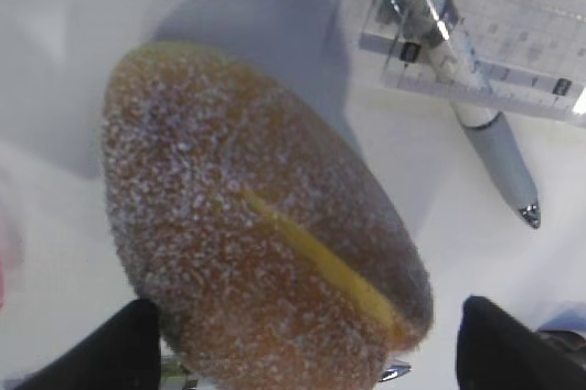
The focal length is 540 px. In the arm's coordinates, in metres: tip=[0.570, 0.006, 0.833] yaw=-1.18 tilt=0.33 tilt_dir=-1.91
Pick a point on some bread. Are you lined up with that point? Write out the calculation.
Bread: pixel (260, 268)
Going straight down, the gripper lands at: (310, 336)
Error right in the picture ~ -0.011 m
Error up in the picture ~ 0.024 m
Picture right, in the arm's axes = (cos(yaw), sin(yaw)) = (cos(-1.18), sin(-1.18)) = (0.381, -0.925)
Picture up, in the arm's axes = (-sin(yaw), cos(yaw)) = (0.925, 0.381)
Move = error right * picture right + error up * picture up = -0.011 * (0.381, -0.925) + 0.024 * (0.925, 0.381) = (0.018, 0.019) m
New position = tip + move = (0.570, 0.006) + (0.018, 0.019) = (0.588, 0.025) m
Distance to move = sqrt(0.018**2 + 0.019**2) = 0.026 m
Lined up (within 0.02 m)? 0.026 >= 0.02, so no
